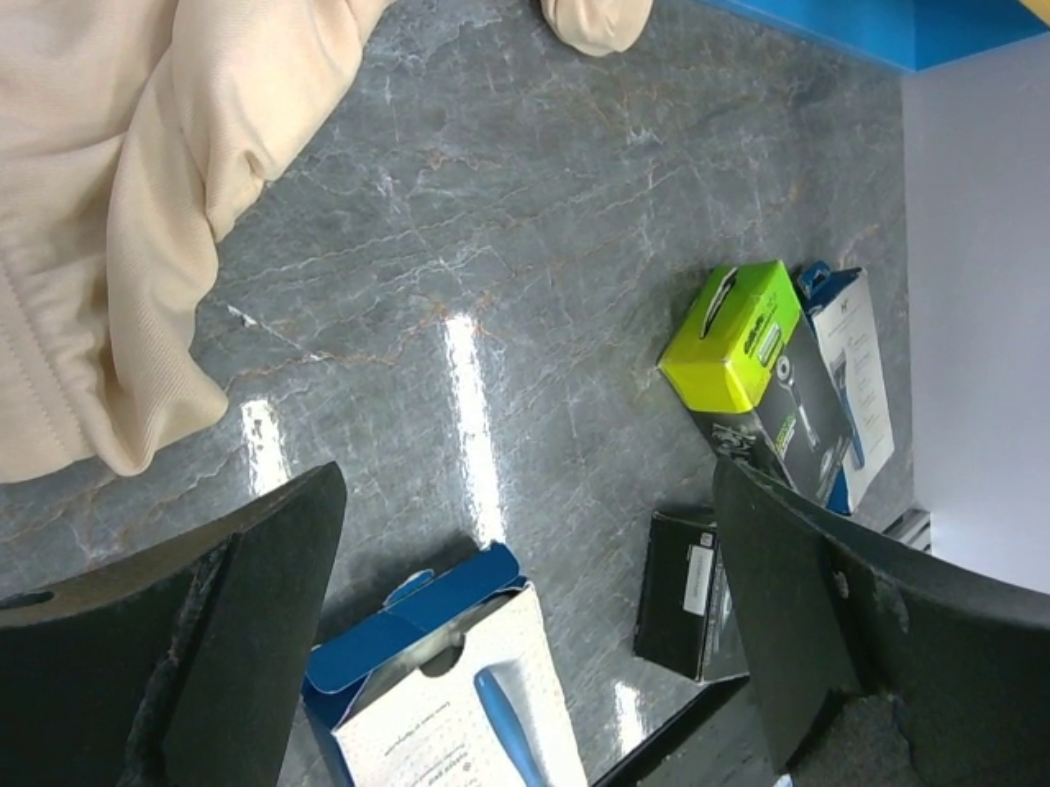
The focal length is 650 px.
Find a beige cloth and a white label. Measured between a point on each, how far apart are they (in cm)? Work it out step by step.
Beige cloth: at (151, 113), depth ≈ 20.8 cm
White label: at (701, 558), depth ≈ 40.0 cm
Gap in the image plane ≈ 30.0 cm
Depth gap = 40.0 - 20.8 = 19.2 cm
Straight-line distance = √(gap in the image plane² + depth gap²) = √(30.0² + 19.2²) = 35.6 cm
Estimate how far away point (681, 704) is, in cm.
46.7
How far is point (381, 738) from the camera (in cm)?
26.6
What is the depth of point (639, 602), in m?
0.43
